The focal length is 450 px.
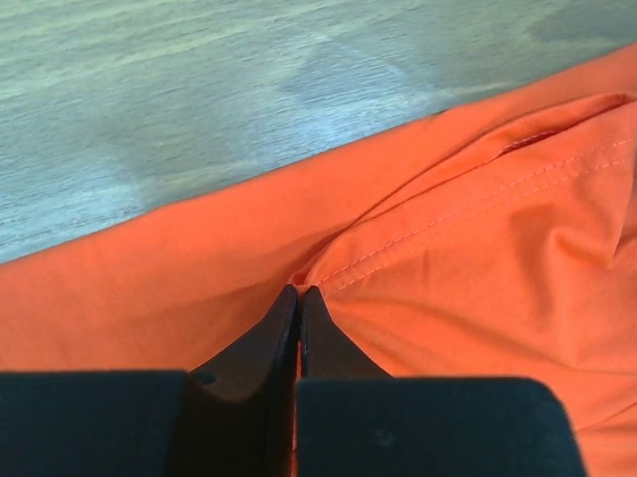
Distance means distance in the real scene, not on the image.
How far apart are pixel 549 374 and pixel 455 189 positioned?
0.09 meters

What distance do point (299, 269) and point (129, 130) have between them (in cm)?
7.3

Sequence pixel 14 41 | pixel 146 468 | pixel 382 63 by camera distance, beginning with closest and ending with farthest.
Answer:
pixel 146 468 < pixel 14 41 < pixel 382 63

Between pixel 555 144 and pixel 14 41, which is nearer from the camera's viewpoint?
pixel 14 41

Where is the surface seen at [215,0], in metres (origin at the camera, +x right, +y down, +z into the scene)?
(-0.034, -0.078, 0.146)

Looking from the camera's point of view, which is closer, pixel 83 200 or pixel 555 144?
pixel 83 200

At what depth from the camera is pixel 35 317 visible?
0.14m

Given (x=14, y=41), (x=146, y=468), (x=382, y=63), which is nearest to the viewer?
(x=146, y=468)

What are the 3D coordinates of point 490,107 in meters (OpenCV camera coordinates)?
(0.068, -0.052, 0.176)

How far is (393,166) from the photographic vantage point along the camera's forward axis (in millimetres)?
168

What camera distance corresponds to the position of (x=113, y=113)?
0.14 m

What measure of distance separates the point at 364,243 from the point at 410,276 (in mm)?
22

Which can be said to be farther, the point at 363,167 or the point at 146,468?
the point at 363,167

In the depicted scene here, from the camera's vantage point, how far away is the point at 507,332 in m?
0.18

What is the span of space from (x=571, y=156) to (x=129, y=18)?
0.562ft

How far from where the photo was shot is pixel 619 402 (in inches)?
7.97

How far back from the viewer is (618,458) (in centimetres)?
20.8

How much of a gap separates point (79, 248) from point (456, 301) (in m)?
0.14

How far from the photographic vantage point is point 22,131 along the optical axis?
0.14m

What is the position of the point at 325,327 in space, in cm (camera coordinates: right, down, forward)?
(0.2, 2.1, 10.4)

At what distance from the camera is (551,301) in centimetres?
17.9

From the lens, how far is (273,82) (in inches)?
6.09

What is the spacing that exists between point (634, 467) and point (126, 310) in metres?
0.24
